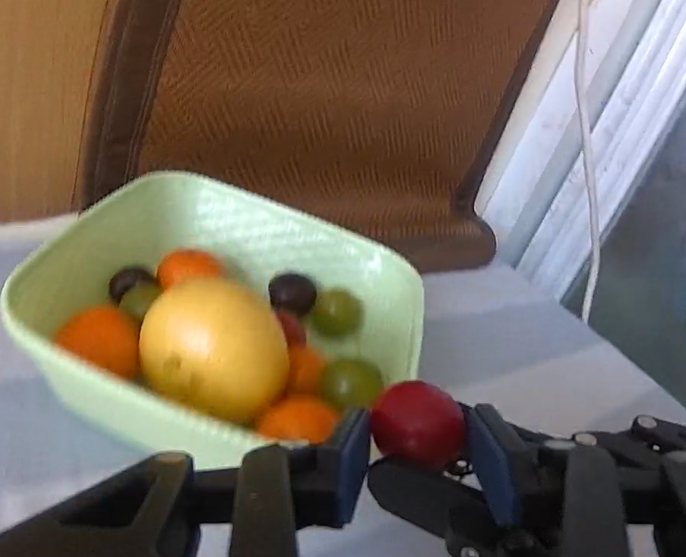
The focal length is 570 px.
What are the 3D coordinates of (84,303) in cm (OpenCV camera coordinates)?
(-12.8, 1.2, 25.7)

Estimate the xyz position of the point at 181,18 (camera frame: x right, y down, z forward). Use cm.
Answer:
(-9.5, -14.5, 28.6)

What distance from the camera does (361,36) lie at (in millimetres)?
363

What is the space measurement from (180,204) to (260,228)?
50 mm

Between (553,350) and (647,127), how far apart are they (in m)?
0.248

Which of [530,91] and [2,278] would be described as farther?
[530,91]

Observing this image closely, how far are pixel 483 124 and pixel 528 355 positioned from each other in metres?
0.234

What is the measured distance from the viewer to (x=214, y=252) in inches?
12.96

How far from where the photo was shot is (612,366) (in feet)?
1.313

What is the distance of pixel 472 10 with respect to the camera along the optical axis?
396 millimetres

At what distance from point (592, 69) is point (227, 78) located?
1.211ft

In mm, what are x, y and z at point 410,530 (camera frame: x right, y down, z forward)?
(27, 109, 226)

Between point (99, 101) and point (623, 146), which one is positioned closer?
point (99, 101)

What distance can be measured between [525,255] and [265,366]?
0.438 m

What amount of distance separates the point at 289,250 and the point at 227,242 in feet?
0.122

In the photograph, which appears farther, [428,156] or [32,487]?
[428,156]

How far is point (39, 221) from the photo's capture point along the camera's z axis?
0.329 metres

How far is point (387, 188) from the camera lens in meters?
0.483

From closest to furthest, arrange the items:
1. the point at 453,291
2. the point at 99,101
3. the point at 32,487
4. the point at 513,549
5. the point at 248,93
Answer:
1. the point at 513,549
2. the point at 32,487
3. the point at 99,101
4. the point at 248,93
5. the point at 453,291

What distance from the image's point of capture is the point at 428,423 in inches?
5.79

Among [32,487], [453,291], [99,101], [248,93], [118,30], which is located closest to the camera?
[32,487]

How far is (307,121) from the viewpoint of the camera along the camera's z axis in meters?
0.384

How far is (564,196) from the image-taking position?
21.39 inches
